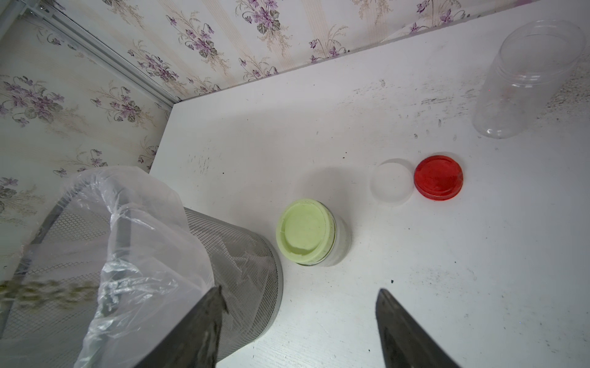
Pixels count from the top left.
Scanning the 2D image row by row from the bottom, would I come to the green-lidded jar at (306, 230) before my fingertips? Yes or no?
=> No.
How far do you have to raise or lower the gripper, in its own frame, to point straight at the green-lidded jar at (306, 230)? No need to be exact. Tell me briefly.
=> It's 4 in down.
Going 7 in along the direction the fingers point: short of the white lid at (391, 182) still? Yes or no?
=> Yes.
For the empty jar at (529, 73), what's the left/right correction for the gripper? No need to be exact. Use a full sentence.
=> The side offset from the fingertips to the empty jar at (529, 73) works out to 9 in to the right.
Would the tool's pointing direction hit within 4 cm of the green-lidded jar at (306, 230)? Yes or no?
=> No.
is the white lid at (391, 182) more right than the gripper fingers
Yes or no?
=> Yes.
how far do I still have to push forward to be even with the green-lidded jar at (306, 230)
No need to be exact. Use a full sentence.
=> Only counting the approach direction, the green-lidded jar at (306, 230) is forward of the fingertip plane by 6 in.
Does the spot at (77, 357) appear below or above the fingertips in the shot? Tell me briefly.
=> In the shot, the spot at (77, 357) is below the fingertips.
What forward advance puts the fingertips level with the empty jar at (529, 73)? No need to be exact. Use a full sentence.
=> Measured along the approach axis, the fingertips are short of the empty jar at (529, 73) by 7 in.
